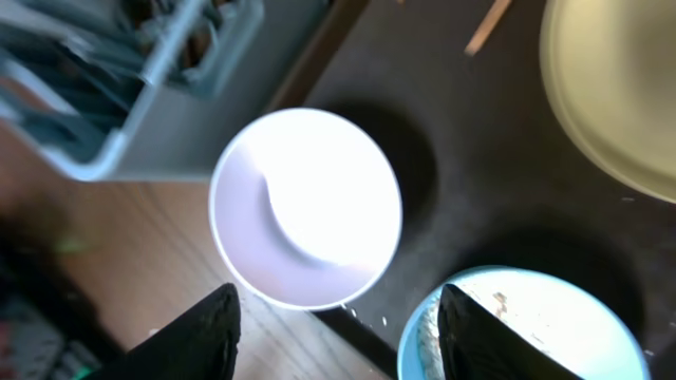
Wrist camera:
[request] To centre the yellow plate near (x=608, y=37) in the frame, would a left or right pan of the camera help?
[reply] right
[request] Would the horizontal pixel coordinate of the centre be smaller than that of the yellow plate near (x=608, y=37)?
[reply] yes
